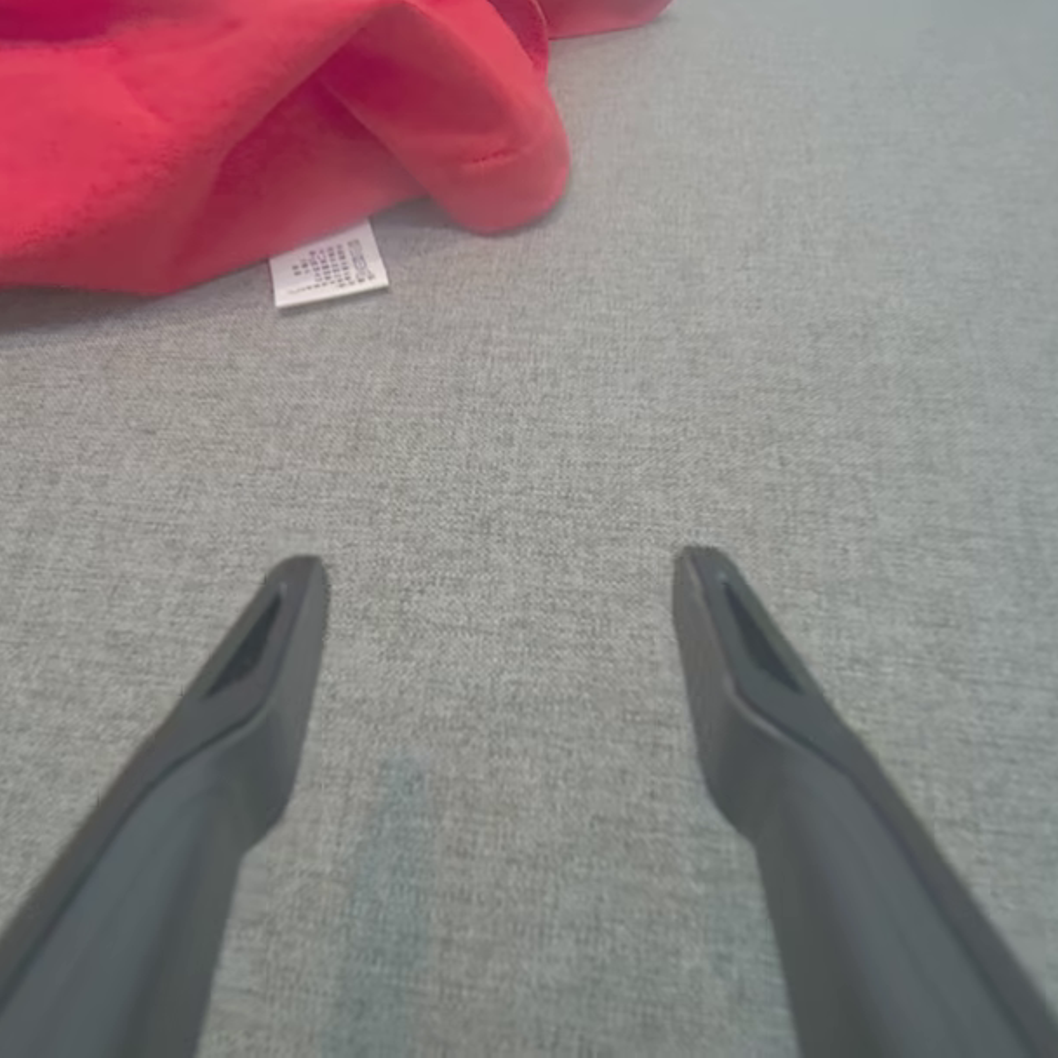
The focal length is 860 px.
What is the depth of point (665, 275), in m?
0.192
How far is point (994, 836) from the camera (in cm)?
12.0
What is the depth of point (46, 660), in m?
0.148
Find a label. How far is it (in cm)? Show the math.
Position in the image: (322, 272)
Edge pixels: (272, 277), (378, 254)
Apparent size = sqrt((378 - 272)^2 + (277 - 254)^2) = 108 px
Real size: about 2.5 cm
Distance = focal length * real size / apparent size = 860 * 2.5 / 108 = 19.9 cm
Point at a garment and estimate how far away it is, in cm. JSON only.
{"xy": [66, 120], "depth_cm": 17.6}
